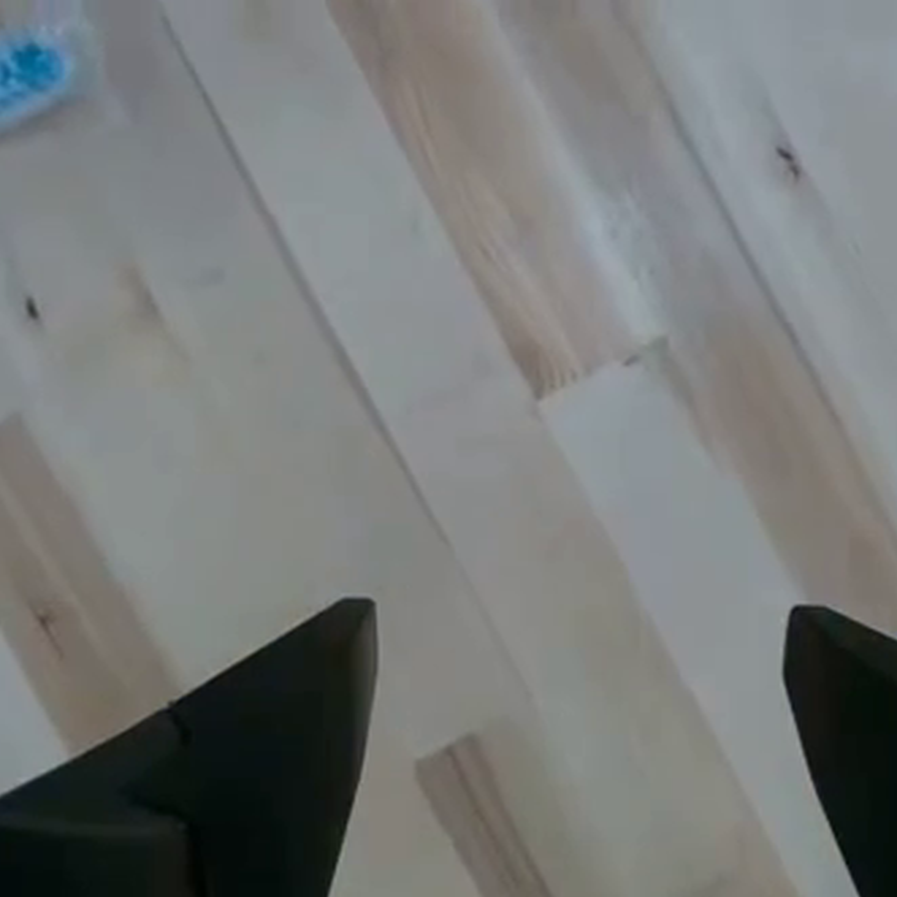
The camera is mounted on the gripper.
For the tool tip to get to the toothbrush, move it 6 inches left, 3 inches up and 7 inches forward.
